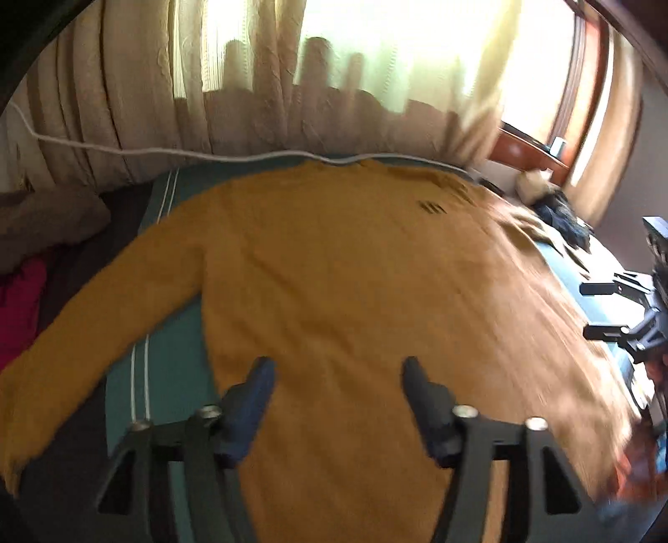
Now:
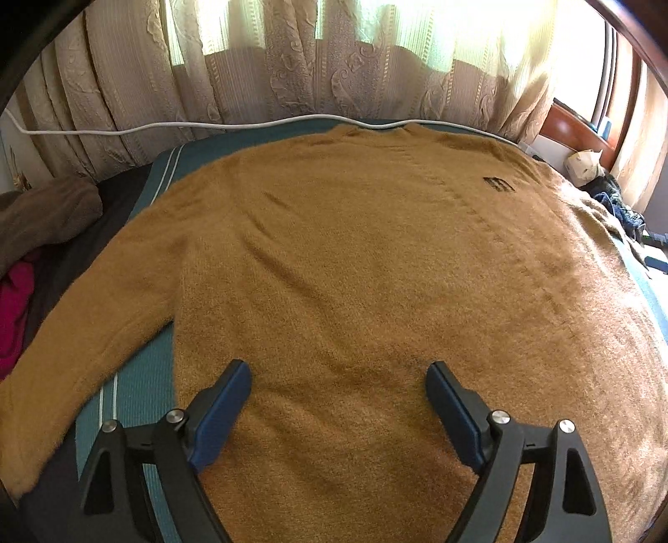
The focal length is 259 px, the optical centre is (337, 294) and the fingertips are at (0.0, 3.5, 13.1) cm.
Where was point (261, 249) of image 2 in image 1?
[258, 259]
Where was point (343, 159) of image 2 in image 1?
[312, 189]
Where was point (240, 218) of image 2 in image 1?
[241, 236]
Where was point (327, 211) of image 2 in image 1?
[306, 231]
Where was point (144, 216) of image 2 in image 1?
[156, 229]
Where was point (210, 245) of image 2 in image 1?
[218, 257]
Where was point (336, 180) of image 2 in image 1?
[309, 206]
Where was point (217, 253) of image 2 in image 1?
[226, 264]
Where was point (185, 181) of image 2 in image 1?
[189, 202]
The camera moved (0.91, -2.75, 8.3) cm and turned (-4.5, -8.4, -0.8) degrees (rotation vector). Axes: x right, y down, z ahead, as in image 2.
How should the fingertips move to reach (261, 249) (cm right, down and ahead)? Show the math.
Same point in image 1: (258, 259)
Lens distortion: small
With the camera's turn undone = (258, 259) rotated by (4.5, 8.4, 0.8) degrees = (298, 239)
Parallax in x = 298 - 261 = 37 px
Pixels from centre = 298 - 337 = -39 px
Depth = (focal length * move right - pixels from centre * move ahead) / parallax = (259 * 0.91 - (-39) * 8.3) / 37 = (235.69 - (-323.7)) / 37 = 559.39 / 37 = 15.1 cm
Right of the camera ~ -4.6 cm
Down from the camera ~ -2.8 cm
From the fingertips = (right, down, depth) - fingertips = (-4.6, -2.8, 15.1) - (0.0, 3.5, 13.1) = (-4.6, -6.3, 2.0) cm
Is that point where the fingertips would close? no
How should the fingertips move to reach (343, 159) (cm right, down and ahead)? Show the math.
Same point in image 1: (312, 189)
Lens distortion: too large to triangulate
Depth by eye ~ 24.8 cm
Right of the camera ~ 0.7 cm
Down from the camera ~ -14.3 cm
From the fingertips = (right, down, depth) - fingertips = (0.7, -14.3, 24.8) - (0.0, 3.5, 13.1) = (0.7, -17.8, 11.7) cm
Is that point where the fingertips would close? no
